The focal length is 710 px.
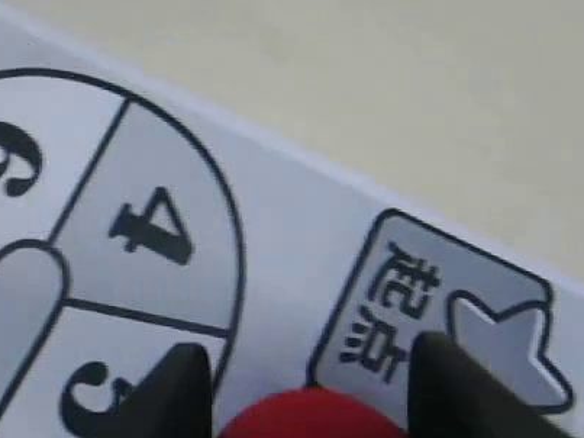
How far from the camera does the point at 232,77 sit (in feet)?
0.662

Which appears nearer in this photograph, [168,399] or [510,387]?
[168,399]

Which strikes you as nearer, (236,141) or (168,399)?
(168,399)

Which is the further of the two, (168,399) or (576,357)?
(576,357)

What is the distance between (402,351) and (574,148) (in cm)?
7.4

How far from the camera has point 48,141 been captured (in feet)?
0.646

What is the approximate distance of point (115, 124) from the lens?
0.198 metres

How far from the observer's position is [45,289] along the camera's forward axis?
7.38 inches

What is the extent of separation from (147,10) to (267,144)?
5.3cm

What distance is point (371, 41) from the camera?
20.5 cm

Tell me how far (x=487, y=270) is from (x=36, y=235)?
0.120 metres

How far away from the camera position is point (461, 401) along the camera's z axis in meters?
0.093

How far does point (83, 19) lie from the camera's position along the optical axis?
20.5 cm

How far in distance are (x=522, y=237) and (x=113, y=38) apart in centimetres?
12.6

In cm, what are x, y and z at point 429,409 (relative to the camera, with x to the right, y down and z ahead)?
(2.0, 2.8, 10.4)

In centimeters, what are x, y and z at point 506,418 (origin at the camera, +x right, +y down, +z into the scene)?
(2.6, 2.4, 8.8)

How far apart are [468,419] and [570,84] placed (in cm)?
14.2

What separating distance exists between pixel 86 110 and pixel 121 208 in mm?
30

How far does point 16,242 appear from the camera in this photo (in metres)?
0.190

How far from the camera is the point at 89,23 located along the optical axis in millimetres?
205

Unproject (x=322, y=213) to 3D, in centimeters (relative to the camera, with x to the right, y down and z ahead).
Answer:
(0.8, -0.1, 19.3)
